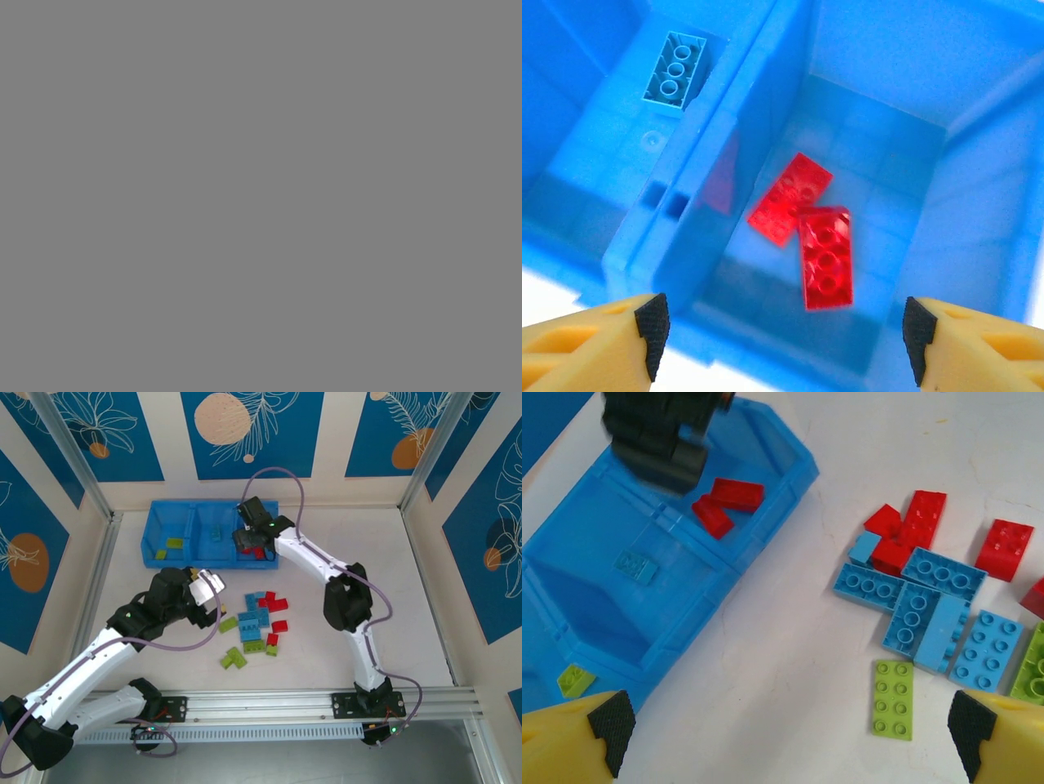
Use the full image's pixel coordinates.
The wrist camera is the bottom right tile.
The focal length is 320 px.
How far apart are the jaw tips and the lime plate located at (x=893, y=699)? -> 21.1 centimeters
